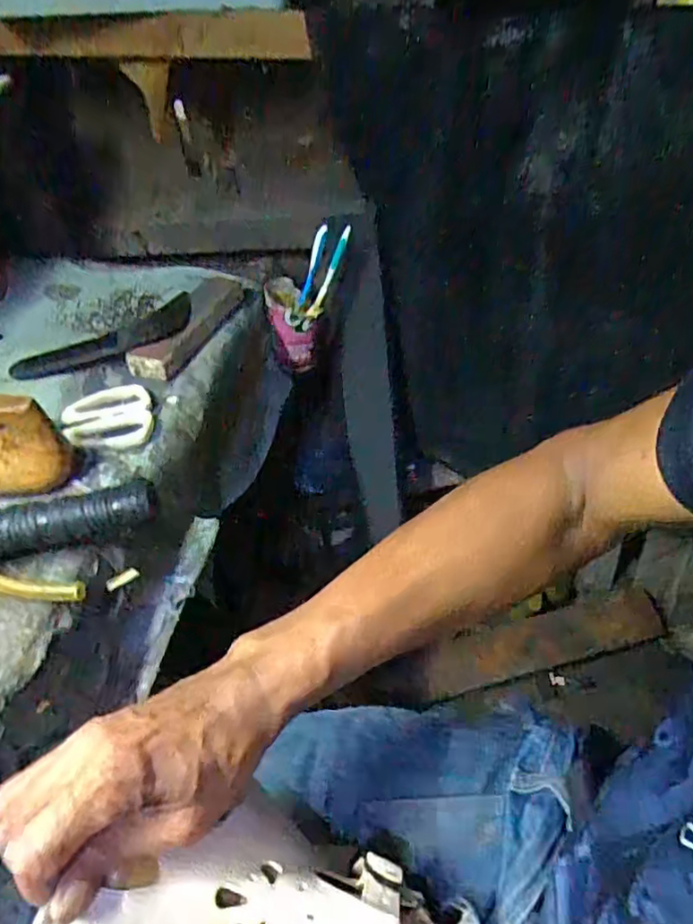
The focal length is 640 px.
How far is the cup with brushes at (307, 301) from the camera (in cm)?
78.9
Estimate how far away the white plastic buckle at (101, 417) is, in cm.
57.6
